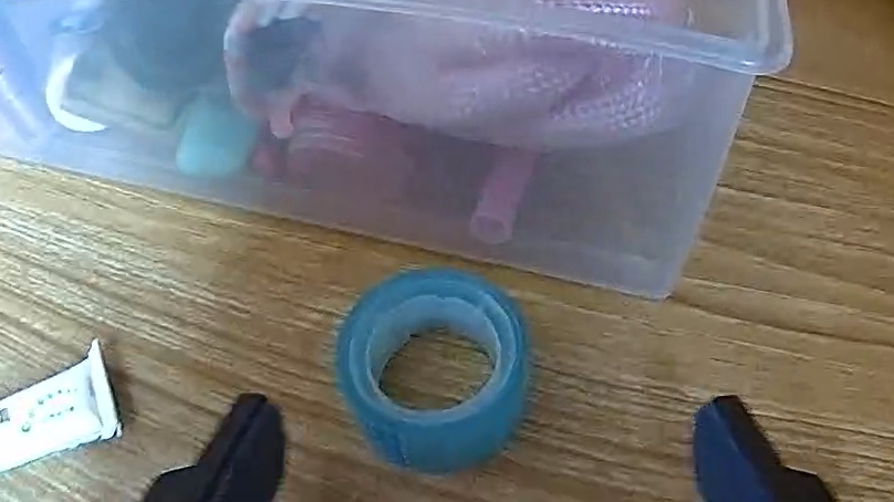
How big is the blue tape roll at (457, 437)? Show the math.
Actual span ≈ 4.1 cm
Edge pixels: (432, 270), (432, 472)
Apparent span = 472 - 270 = 202 px
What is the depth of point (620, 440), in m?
0.14
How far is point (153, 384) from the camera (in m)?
0.14
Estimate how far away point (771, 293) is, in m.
0.16
